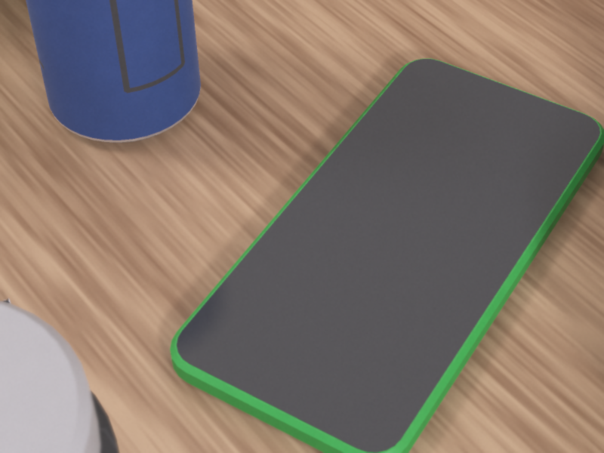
Depth estimate for pixel (x=574, y=198), please.
40.9 cm
Please give distance of pixel (x=88, y=248) from the phone at (x=389, y=260).
9.5 cm
How far off is the phone at (x=389, y=260) from whoever took this picture?
38.1 cm
what depth is pixel (x=164, y=123) at
42.5 cm
Pixel (x=463, y=309) from pixel (x=574, y=198), distance?
6.6 cm
Quick check: how far is pixel (x=346, y=275) from pixel (x=164, y=123)?
9.0 cm
Which sits closer to the camera, pixel (x=404, y=118) or pixel (x=463, y=309), in this frame?
pixel (x=463, y=309)
